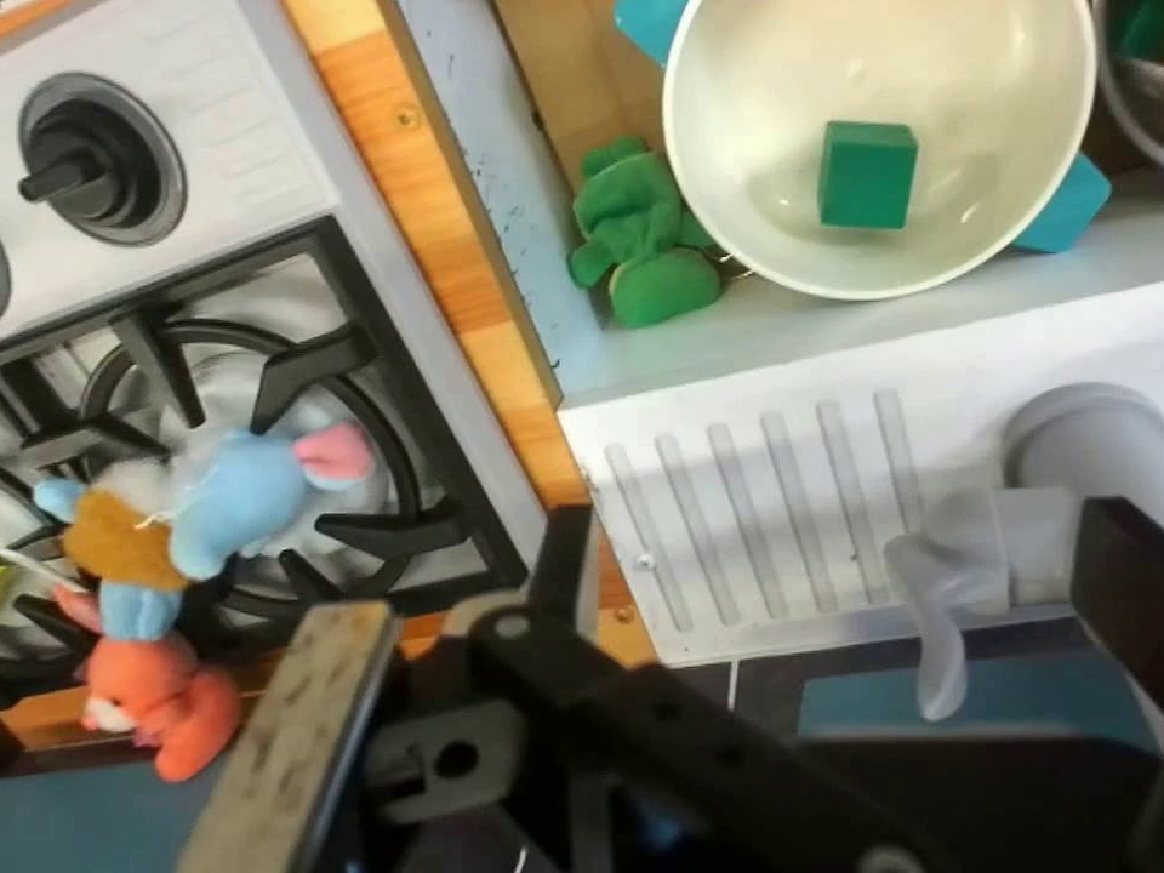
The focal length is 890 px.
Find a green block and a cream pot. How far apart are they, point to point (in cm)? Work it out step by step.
Green block: at (868, 176), depth: about 30.4 cm
Cream pot: at (755, 85), depth: about 31.0 cm
Offset in the image plane: about 5.1 cm
Depth offset = 31.0 - 30.4 = 0.6 cm
Straight-line distance = sqrt(offset in the image plane^2 + depth offset^2) = sqrt(5.1^2 + 0.6^2) = 5.1 cm
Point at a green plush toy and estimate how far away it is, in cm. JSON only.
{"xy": [646, 244], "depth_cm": 33.3}
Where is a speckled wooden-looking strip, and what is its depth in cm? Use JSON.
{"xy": [289, 741], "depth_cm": 9.1}
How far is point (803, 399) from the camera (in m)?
0.278
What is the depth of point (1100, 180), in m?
0.275
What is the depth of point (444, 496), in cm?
29.2
